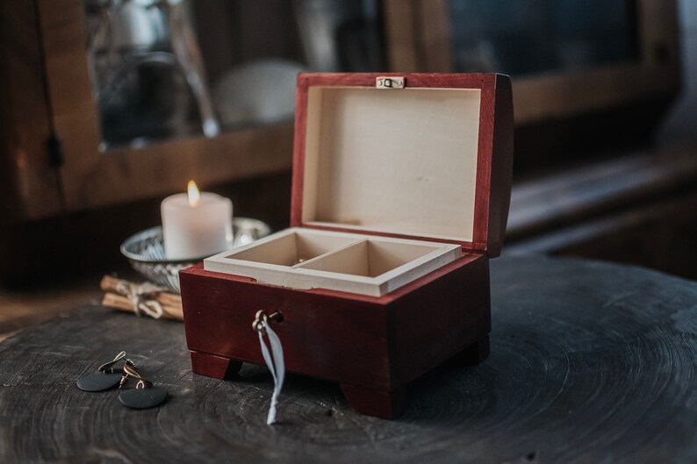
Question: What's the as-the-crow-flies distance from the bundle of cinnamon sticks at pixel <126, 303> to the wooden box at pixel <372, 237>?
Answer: 21.2 centimeters

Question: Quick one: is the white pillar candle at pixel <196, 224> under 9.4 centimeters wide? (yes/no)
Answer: yes

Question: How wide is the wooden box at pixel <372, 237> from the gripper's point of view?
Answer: 15.7 centimeters

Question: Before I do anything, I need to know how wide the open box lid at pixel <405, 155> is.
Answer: 15.0 centimeters

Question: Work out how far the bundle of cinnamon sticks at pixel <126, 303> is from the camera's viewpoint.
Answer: 94.2 centimeters

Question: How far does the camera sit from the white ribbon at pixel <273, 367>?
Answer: 77.5 centimeters

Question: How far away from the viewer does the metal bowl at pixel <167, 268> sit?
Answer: 92.2 centimeters

